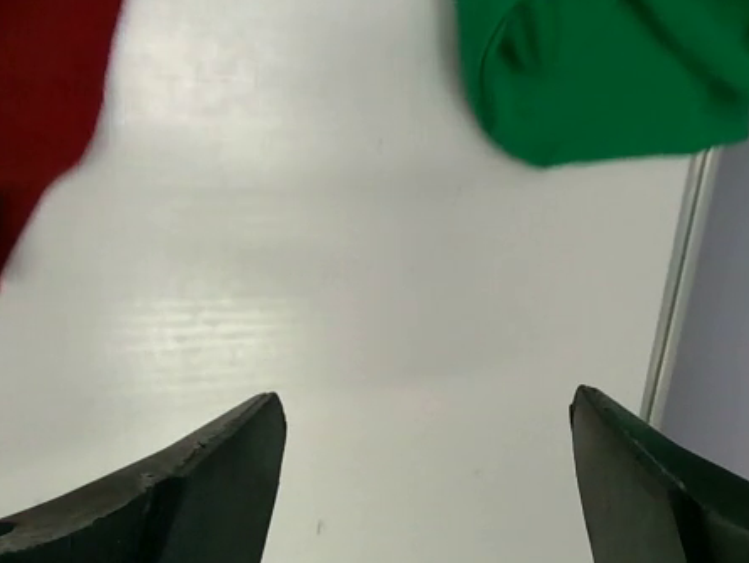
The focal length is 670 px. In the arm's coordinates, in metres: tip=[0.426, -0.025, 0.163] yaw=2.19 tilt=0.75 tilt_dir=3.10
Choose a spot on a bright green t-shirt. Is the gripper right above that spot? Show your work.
Bright green t-shirt: pixel (652, 10)
Going straight down, the gripper lands at: (269, 281)
Error right in the image ≈ 0.164 m
Error up in the image ≈ 0.101 m
Image right, in the arm's axes = (cos(yaw), sin(yaw)) = (cos(2.19), sin(2.19)) = (-0.580, 0.814)
Image up, in the arm's axes = (-sin(yaw), cos(yaw)) = (-0.814, -0.580)
Move = error right · image right + error up · image up = 0.164 · (-0.580, 0.814) + 0.101 · (-0.814, -0.580) = (-0.177, 0.075) m
Target = tip + move = (0.426, -0.025) + (-0.177, 0.075) = (0.249, 0.050) m
Distance to move = √((-0.177)² + 0.075²) = 0.192 m
Lined up (within 0.02 m)? 0.192 ≥ 0.02, so no
